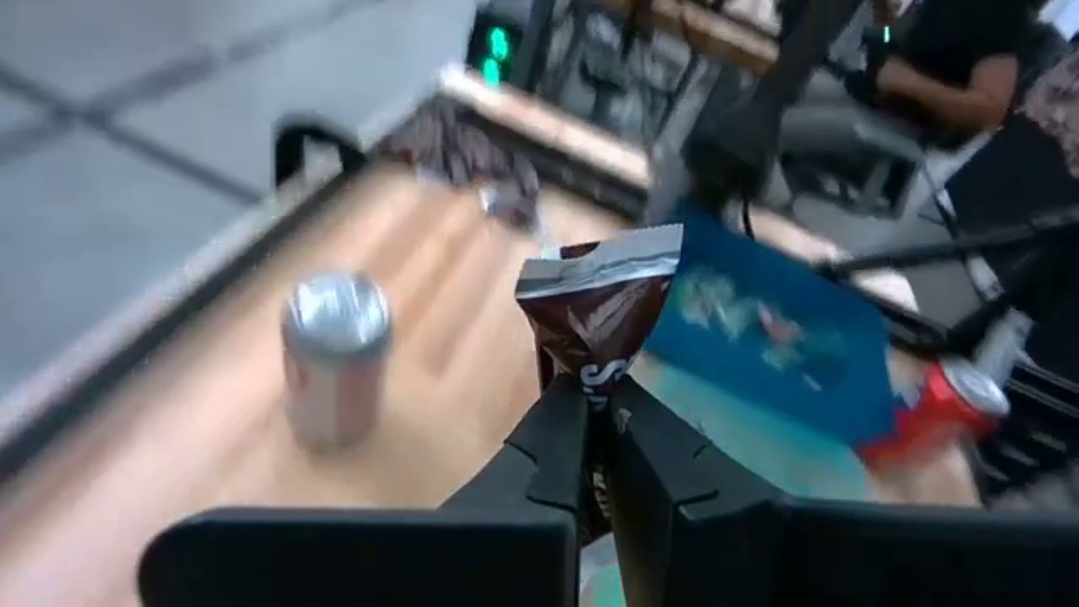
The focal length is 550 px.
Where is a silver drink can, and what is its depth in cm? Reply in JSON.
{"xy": [334, 322], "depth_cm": 31.4}
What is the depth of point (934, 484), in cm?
54.9
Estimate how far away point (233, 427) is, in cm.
37.8
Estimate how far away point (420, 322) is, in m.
0.490
